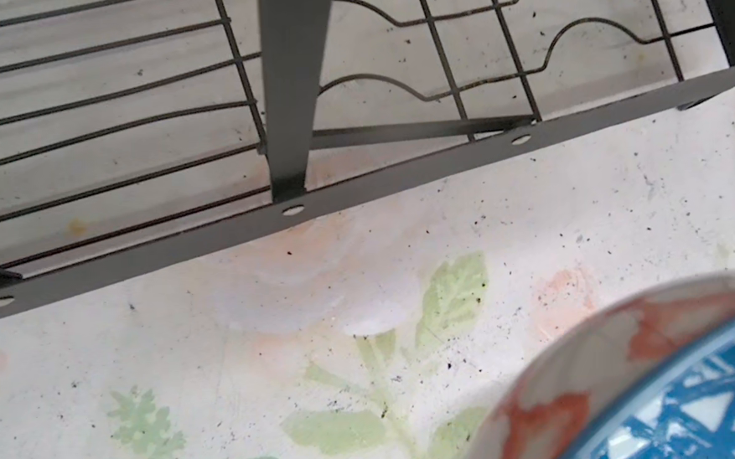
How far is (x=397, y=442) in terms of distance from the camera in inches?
10.18

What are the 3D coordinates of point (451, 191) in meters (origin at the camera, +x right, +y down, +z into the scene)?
(0.044, -0.018, 0.281)

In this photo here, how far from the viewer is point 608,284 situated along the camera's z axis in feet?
0.93

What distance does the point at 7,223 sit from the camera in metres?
0.25

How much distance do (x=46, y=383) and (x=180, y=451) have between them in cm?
5.8

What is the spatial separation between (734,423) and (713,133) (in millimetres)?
246

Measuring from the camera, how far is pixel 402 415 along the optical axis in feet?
0.86

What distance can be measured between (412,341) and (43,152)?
0.17 metres

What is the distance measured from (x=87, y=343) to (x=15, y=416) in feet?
0.12

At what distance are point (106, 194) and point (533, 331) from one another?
20.3cm

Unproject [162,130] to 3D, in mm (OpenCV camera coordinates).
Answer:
(-88, -41, 266)

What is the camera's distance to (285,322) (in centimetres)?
26.1

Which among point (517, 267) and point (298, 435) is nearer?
point (298, 435)

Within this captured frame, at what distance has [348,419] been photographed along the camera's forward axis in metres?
0.26

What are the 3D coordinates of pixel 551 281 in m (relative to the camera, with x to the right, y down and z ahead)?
(0.096, 0.025, 0.281)

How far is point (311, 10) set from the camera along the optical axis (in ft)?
0.31

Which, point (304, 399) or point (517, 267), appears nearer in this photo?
point (304, 399)

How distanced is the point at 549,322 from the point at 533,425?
218mm

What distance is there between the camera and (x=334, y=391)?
10.18 inches

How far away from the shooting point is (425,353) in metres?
0.27
